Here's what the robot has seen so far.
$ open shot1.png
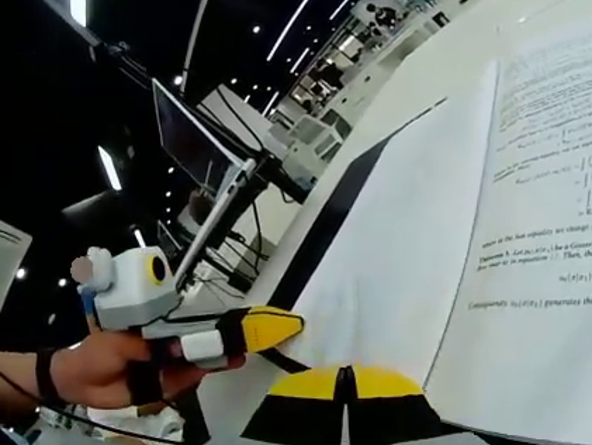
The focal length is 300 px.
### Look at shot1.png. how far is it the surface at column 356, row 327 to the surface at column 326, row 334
0.033 m

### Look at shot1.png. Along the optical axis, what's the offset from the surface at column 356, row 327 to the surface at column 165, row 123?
0.416 m

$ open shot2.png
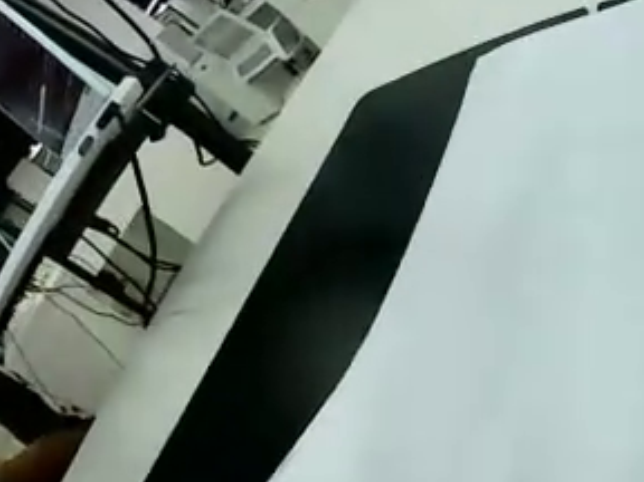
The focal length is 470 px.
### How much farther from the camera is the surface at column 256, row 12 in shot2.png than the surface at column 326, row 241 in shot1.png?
2.460 m

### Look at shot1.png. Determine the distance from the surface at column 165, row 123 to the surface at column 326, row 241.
0.473 m

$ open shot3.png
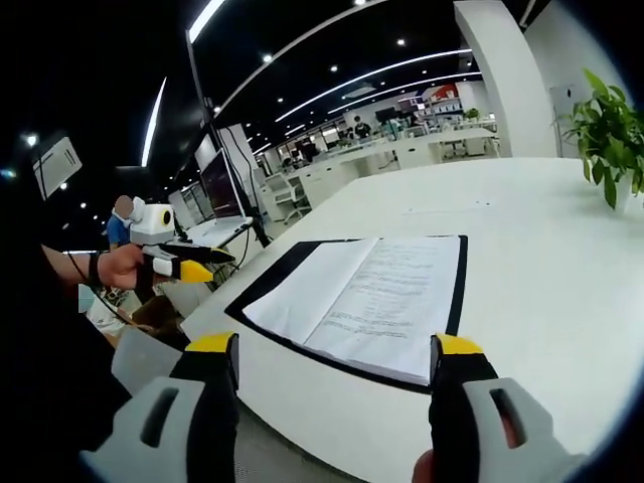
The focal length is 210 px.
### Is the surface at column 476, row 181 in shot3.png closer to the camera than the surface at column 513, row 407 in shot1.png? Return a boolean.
false

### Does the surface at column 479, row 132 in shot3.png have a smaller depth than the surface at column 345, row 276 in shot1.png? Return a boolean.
false

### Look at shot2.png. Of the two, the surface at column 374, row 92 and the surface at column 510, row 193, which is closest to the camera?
the surface at column 510, row 193

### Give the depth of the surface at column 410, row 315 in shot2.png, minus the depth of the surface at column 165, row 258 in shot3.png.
-0.068 m

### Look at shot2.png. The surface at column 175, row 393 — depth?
0.253 m

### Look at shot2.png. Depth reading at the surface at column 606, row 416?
0.087 m

